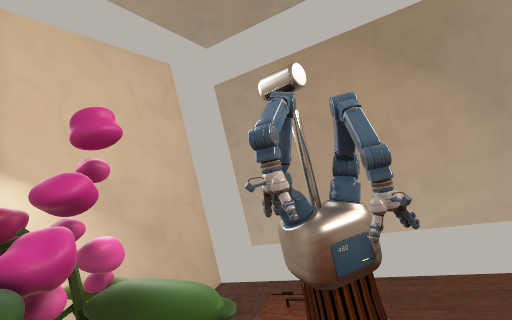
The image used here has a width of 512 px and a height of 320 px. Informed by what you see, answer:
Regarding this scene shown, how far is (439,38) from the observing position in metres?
3.208

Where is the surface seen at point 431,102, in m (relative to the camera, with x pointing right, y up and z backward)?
(2.100, 0.688, -3.294)

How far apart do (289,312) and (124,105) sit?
2287 mm

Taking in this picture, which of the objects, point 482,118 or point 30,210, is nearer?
point 30,210

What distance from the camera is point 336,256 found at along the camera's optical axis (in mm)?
1048

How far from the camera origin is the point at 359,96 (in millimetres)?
3622

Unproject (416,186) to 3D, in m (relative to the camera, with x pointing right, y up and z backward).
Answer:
(2.002, -0.330, -3.434)

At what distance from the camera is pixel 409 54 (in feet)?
10.979

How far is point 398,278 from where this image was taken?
7.987 feet

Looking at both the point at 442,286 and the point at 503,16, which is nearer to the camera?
the point at 442,286

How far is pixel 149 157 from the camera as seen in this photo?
2723mm

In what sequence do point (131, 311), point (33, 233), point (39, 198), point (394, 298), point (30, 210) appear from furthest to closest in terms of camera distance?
point (394, 298), point (30, 210), point (39, 198), point (131, 311), point (33, 233)

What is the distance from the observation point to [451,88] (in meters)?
3.200

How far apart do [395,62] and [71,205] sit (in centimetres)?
385.9

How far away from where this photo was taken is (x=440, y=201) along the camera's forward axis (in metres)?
3.340

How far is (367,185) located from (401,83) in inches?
53.19

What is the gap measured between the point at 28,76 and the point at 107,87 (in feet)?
2.006

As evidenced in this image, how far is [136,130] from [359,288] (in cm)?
233.4

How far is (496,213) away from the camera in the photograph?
3.123 meters

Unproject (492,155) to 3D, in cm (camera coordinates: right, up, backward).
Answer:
(265.8, 5.1, -309.4)

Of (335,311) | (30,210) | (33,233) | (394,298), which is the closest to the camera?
(33,233)

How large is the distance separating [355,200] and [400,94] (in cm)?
279.3

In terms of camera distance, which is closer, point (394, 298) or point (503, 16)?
point (394, 298)
